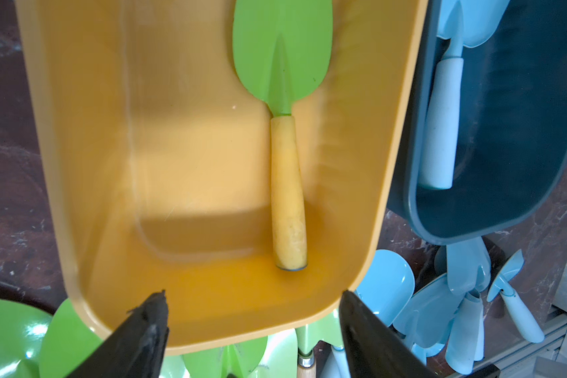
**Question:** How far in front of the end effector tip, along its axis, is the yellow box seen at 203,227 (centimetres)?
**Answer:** 7.5 centimetres

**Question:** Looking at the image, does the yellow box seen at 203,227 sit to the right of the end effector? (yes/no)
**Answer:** no

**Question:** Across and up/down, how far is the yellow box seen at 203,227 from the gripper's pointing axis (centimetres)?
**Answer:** left by 3.7 centimetres / down by 2.2 centimetres

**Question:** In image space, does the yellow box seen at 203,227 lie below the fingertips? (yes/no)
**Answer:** no

